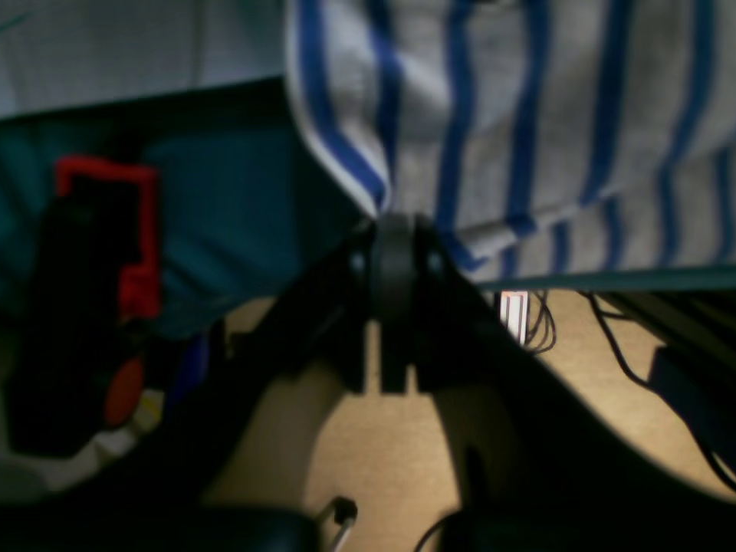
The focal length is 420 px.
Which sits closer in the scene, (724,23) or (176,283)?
(724,23)

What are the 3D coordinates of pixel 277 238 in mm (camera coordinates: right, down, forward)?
(-33, -14, 156)

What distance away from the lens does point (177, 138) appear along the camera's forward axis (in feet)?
0.48

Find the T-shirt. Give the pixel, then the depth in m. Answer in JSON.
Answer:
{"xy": [583, 116], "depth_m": 0.130}

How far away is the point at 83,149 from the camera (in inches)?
5.73

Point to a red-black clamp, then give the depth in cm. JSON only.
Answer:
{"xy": [100, 290], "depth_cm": 13.8}

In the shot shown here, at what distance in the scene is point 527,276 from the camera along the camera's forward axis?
0.480 feet

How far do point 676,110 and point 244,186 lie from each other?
5.66 inches

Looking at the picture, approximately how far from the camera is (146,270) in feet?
0.51

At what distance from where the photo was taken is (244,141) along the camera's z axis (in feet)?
0.47

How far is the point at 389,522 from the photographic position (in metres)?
1.25

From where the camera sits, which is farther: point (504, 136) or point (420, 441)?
point (420, 441)

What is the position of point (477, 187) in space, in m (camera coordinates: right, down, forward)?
(0.037, -0.029, 0.137)

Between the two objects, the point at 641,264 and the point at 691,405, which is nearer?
the point at 641,264

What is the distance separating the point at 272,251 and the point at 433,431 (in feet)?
3.70

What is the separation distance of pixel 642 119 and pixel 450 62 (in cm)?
6.4

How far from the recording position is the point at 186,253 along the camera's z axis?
0.521 ft

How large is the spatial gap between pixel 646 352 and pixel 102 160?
1.22m

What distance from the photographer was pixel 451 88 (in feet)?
0.41
